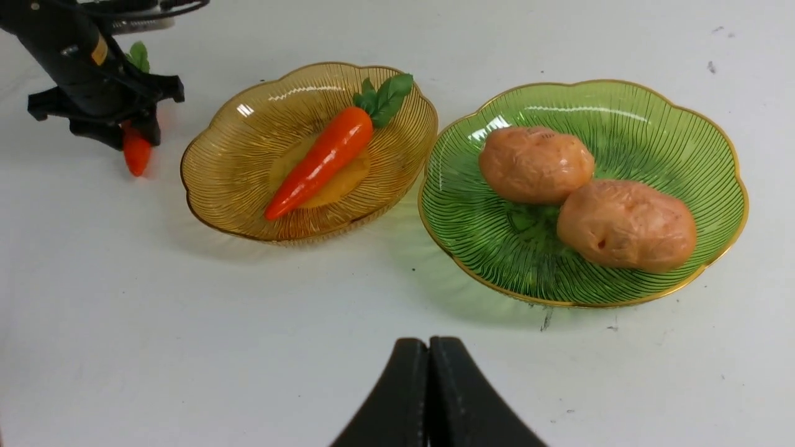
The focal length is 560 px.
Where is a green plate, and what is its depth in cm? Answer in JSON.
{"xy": [655, 143], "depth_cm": 49.2}
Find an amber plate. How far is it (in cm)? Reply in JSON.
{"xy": [241, 156], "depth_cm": 54.9}
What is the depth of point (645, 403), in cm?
36.8
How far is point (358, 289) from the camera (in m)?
0.465
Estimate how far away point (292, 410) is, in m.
0.406
